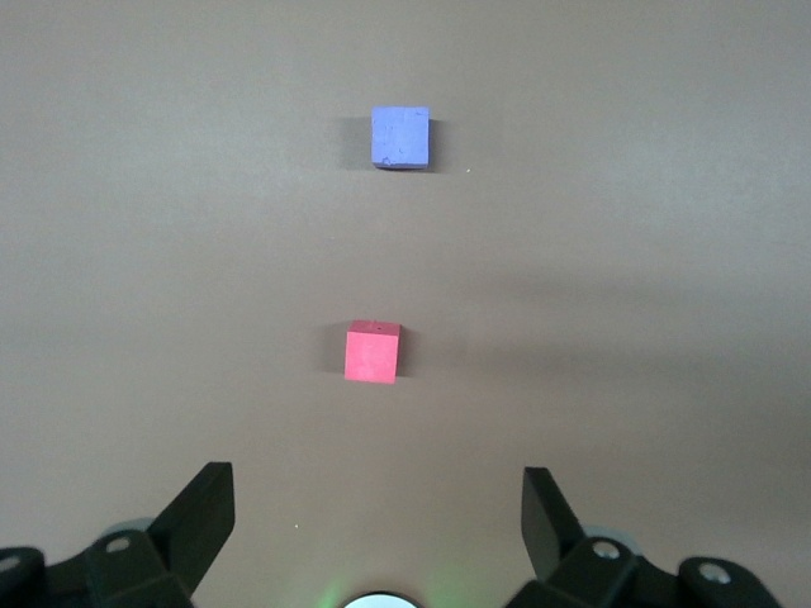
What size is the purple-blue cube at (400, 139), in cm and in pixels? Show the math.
Actual size ≈ 6.3 cm
Opposite edges: (400, 107), (400, 167)
Size in pixels = 167 - 107 = 60 px
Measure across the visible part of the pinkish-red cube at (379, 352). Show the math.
Actual size ≈ 5.9 cm
Opposite edges: (347, 349), (397, 354)
Size in pixels = √((397 - 347)² + (354 - 349)²) = 50 px
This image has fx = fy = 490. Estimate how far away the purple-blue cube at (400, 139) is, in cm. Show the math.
Distance = focal length · actual size / size in pixels = 490 · 6.3 / 60 = 51.5 cm
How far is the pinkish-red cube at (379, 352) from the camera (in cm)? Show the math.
Distance = focal length · actual size / size in pixels = 490 · 5.9 / 50 = 57.8 cm
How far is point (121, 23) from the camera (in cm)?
55.9
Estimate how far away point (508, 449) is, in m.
0.659
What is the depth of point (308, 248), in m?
0.608
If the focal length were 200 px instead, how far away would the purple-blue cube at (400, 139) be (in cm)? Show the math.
Distance = focal length · actual size / size in pixels = 200 · 6.3 / 60 = 21.0 cm
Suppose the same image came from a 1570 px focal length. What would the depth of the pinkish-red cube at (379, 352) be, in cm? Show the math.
Distance = focal length · actual size / size in pixels = 1570 · 5.9 / 50 = 185.3 cm
